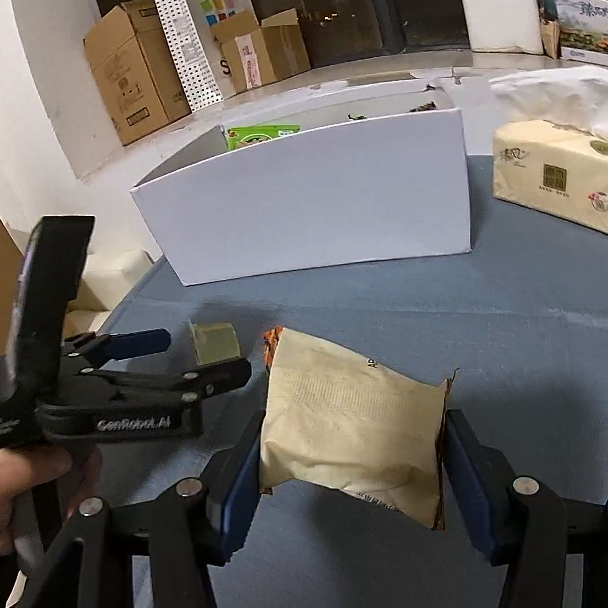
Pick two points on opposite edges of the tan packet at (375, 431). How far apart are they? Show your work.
True size ≈ 5.6 cm
Endpoints: (266, 407), (437, 446)
Apparent size = √((437 − 266)² + (446 − 407)²) = 175 px
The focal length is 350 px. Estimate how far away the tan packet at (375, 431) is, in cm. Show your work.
Distance = focal length × true size / apparent size = 350 × 5.6 / 175 = 11.2 cm
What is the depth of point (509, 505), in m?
0.07
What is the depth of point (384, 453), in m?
0.10
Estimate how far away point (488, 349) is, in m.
0.21
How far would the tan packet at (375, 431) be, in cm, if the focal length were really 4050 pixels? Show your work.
Distance = focal length × true size / apparent size = 4050 × 5.6 / 175 = 129.6 cm
